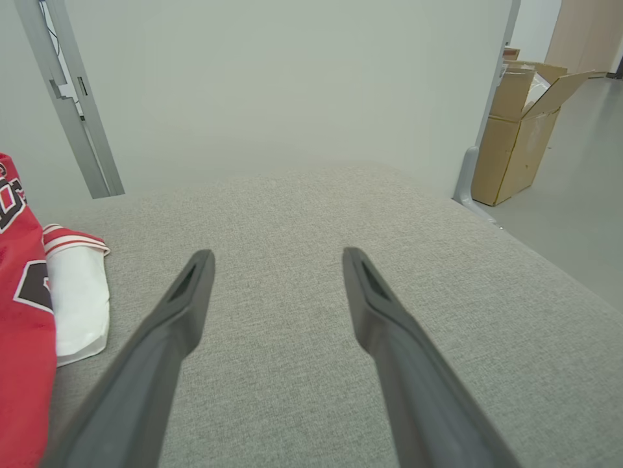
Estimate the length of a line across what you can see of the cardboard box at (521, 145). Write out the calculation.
Real size ≈ 45.0 cm
Opposite edges: (502, 201), (550, 65)
Apparent size = √((550 − 502)² + (201 − 65)²) = 144 px
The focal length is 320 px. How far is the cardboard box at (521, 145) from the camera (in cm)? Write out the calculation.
Distance = focal length × real size ÷ apparent size = 320 × 45.0 ÷ 144 = 100.0 cm
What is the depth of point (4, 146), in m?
0.656
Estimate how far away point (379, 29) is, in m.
0.707
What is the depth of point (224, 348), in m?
0.228
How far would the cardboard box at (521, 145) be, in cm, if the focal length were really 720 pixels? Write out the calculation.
Distance = focal length × real size ÷ apparent size = 720 × 45.0 ÷ 144 = 225.0 cm
